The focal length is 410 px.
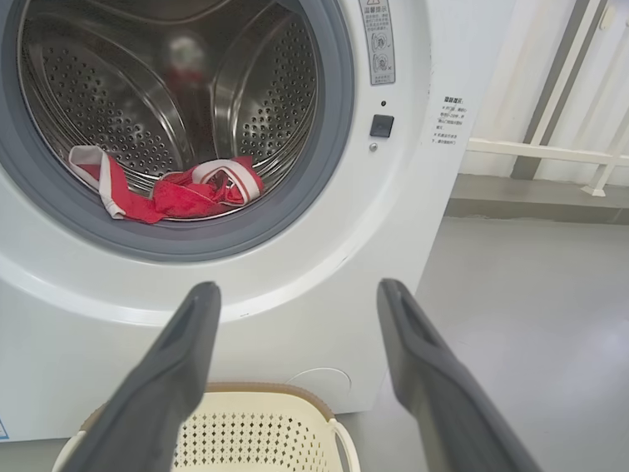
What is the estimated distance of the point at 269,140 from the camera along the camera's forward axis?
0.772 meters

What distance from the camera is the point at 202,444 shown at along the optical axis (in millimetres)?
532

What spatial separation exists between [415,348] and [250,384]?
1.548 feet

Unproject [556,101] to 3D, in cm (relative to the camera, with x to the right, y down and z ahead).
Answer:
(88.9, -49.5, 153.3)

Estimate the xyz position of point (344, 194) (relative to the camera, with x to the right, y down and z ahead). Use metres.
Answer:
(0.033, -0.045, 0.458)

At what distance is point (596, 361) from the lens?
0.896 meters

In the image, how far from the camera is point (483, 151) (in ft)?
5.629

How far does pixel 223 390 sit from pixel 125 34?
56.4 cm

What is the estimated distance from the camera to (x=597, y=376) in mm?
853

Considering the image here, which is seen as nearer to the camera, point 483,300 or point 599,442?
point 599,442

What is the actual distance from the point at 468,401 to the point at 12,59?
438mm

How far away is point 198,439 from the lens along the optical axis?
52.4cm

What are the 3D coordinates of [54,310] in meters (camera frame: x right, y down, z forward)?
(-0.280, 0.081, 0.419)

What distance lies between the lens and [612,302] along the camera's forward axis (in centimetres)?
112.8

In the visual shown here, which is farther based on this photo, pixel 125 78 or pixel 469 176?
pixel 469 176

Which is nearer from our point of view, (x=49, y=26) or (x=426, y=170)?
(x=426, y=170)

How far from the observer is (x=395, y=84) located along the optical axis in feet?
1.344

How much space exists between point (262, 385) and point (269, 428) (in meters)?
0.073

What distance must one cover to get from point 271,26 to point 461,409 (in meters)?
0.720

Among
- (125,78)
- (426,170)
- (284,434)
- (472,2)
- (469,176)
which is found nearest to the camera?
(472,2)

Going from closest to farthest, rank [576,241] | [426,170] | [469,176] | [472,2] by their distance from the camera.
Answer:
1. [472,2]
2. [426,170]
3. [576,241]
4. [469,176]

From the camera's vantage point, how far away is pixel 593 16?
4.619 feet

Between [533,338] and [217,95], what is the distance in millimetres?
857
